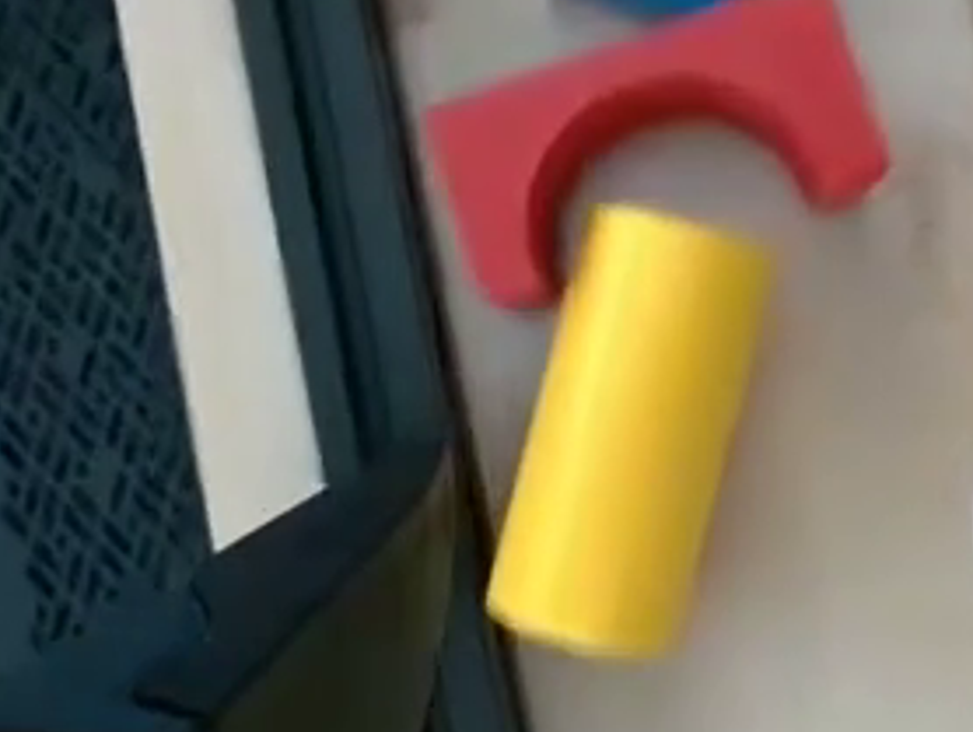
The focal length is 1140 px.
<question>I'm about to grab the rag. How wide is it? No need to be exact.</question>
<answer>Not found</answer>
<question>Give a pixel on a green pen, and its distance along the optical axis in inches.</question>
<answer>Not visible</answer>
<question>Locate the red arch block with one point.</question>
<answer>(649,106)</answer>
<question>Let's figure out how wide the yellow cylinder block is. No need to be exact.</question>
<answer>1 inch</answer>
